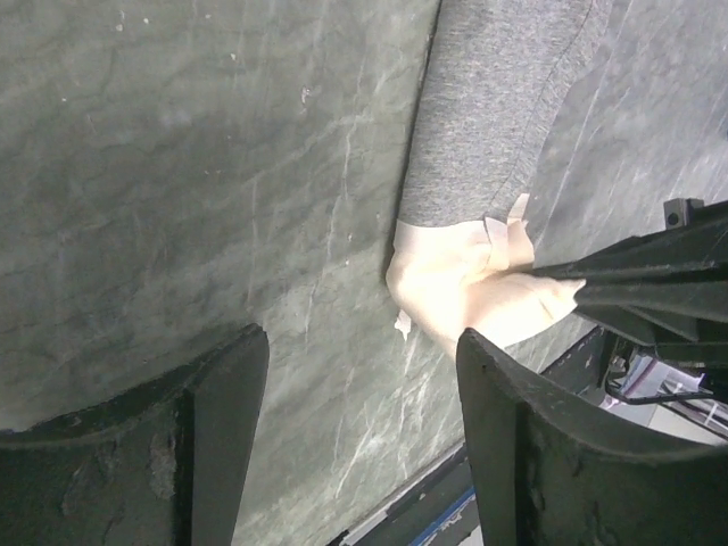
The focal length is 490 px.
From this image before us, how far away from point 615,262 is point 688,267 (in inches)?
0.98

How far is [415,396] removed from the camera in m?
0.242

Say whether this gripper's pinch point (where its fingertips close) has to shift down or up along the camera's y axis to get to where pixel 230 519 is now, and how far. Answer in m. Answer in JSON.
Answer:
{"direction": "down", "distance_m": 0.039}

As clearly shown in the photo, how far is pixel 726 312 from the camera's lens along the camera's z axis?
0.170m

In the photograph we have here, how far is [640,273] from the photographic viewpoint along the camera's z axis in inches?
7.26

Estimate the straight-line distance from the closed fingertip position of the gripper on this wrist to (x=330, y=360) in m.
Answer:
0.042

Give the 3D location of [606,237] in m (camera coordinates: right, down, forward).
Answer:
(0.172, -0.025, 0.341)

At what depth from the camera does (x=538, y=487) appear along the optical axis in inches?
2.83

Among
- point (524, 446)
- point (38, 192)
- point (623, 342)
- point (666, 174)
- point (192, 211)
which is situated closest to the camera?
point (524, 446)

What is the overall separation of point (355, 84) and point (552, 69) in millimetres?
98

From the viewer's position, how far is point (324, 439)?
0.204m

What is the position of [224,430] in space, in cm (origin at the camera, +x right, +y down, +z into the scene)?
(-3.1, 3.5, 10.9)

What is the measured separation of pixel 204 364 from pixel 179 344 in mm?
34

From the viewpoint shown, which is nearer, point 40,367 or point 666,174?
point 40,367

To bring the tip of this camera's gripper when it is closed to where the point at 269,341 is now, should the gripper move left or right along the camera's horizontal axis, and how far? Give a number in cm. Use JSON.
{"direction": "left", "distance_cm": 3.0}

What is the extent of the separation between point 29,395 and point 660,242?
0.210 m

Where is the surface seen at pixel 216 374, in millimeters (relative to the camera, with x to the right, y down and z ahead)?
(-31, 21, 104)

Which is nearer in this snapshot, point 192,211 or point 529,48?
point 192,211

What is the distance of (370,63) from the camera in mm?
146

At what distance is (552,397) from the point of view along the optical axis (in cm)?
9.0

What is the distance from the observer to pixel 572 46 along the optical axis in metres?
0.197

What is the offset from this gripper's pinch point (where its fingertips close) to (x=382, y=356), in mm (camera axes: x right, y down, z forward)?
(9, 17, 60)

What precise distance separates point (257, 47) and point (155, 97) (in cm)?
2.8

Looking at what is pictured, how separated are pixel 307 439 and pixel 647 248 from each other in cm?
15.3

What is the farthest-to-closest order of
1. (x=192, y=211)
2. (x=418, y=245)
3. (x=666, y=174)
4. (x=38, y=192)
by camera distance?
(x=666, y=174) > (x=418, y=245) > (x=192, y=211) > (x=38, y=192)

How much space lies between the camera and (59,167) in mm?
103

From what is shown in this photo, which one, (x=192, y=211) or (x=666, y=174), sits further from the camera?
(x=666, y=174)
